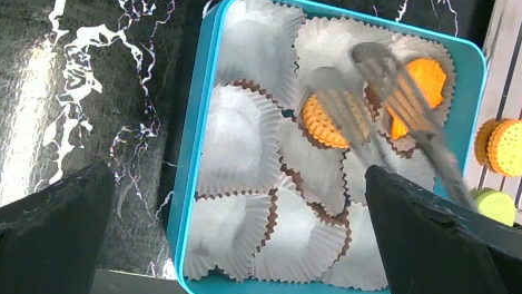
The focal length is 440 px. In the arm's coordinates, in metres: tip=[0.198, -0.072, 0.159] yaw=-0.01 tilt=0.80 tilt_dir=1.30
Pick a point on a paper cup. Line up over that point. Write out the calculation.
Paper cup: pixel (239, 150)
Spot straight below the gripper: (197, 135)
Error right in the image ~ 0.033 m
Error up in the image ~ -0.015 m
Image right, in the arm's axes = (cos(yaw), sin(yaw)) = (cos(-0.01), sin(-0.01)) = (1.000, -0.010)
Image up, in the arm's axes = (-sin(yaw), cos(yaw)) = (0.010, 1.000)
Move = error right * image right + error up * image up = 0.033 * (1.000, -0.010) + (-0.015) * (0.010, 1.000) = (0.033, -0.015) m
Target = tip + move = (0.198, -0.072) + (0.033, -0.015) = (0.231, -0.087) m
Distance to move = sqrt(0.033**2 + (-0.015)**2) = 0.036 m
Lined up before the move (within 0.02 m)? 0.036 >= 0.02, so no
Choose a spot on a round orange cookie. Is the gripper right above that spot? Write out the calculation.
Round orange cookie: pixel (514, 141)
Spot straight below the gripper: (197, 135)
Error right in the image ~ 0.268 m
Error up in the image ~ -0.016 m
Image right, in the arm's axes = (cos(yaw), sin(yaw)) = (cos(-0.01), sin(-0.01)) = (1.000, -0.010)
Image up, in the arm's axes = (-sin(yaw), cos(yaw)) = (0.010, 1.000)
Move = error right * image right + error up * image up = 0.268 * (1.000, -0.010) + (-0.016) * (0.010, 1.000) = (0.268, -0.019) m
Target = tip + move = (0.198, -0.072) + (0.268, -0.019) = (0.466, -0.091) m
Distance to move = sqrt(0.268**2 + (-0.019)**2) = 0.269 m
Lined up (within 0.02 m)? 0.269 >= 0.02, so no
